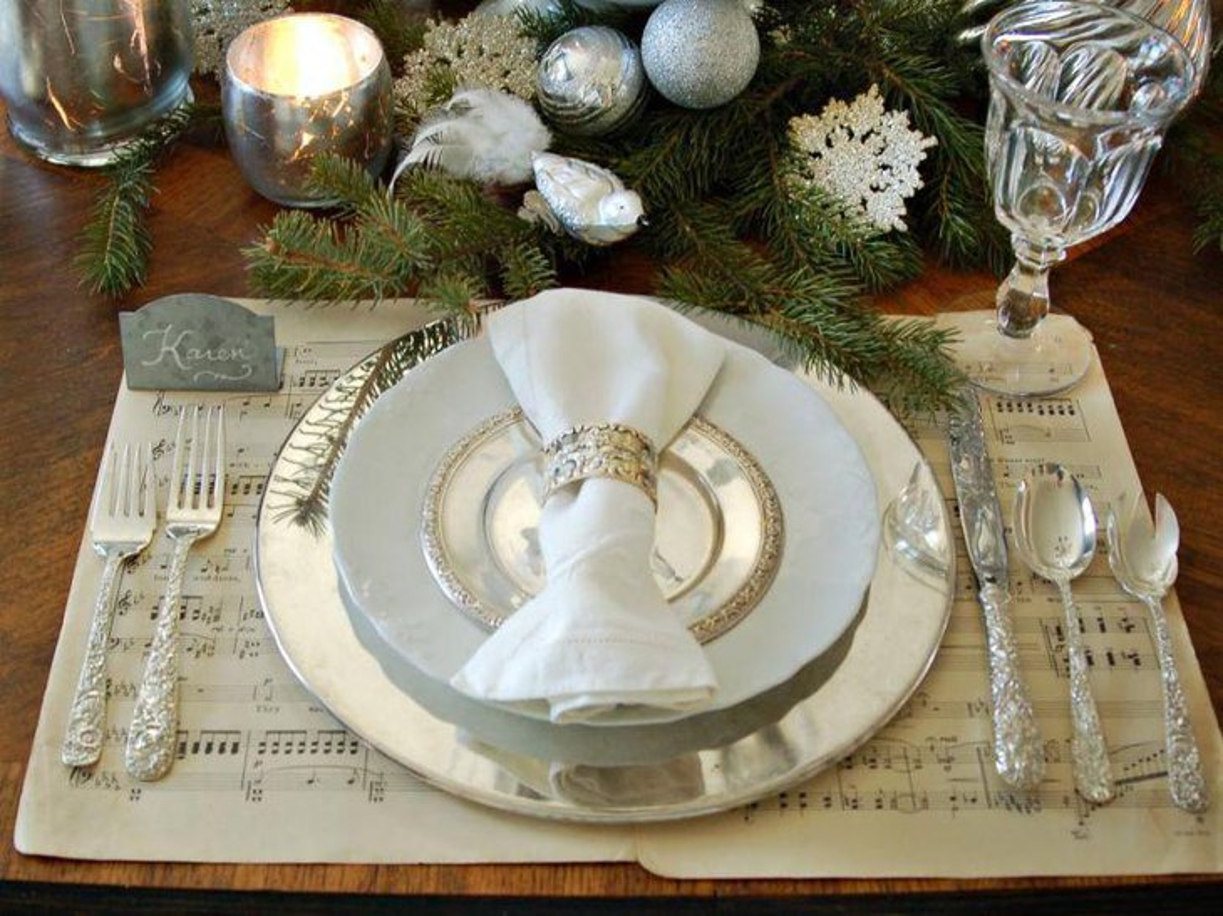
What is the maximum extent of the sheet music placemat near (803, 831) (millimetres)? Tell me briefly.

Estimated 506 mm.

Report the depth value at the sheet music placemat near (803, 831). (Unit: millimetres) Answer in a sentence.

The camera is 853 mm from the sheet music placemat near (803, 831).

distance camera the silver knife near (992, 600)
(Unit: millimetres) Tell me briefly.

Looks like 926 mm.

